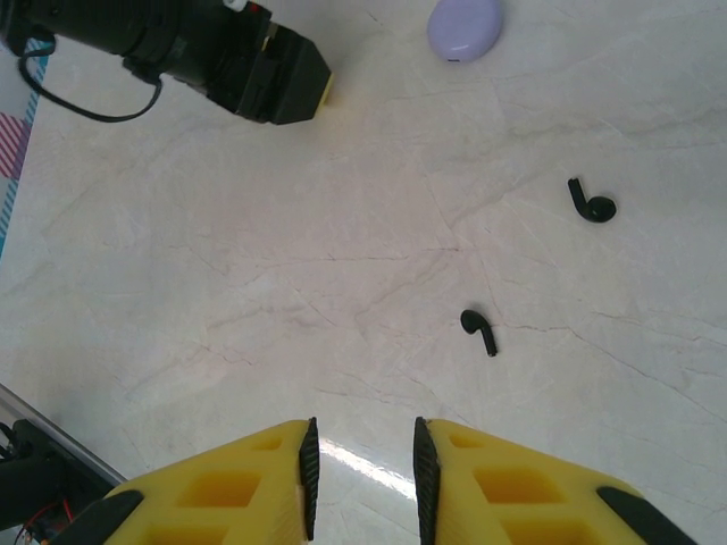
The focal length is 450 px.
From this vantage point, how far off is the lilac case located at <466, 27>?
29.2 cm from the camera.
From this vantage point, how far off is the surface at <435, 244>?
30.3 cm from the camera.
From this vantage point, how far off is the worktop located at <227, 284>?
39.3 cm from the camera.
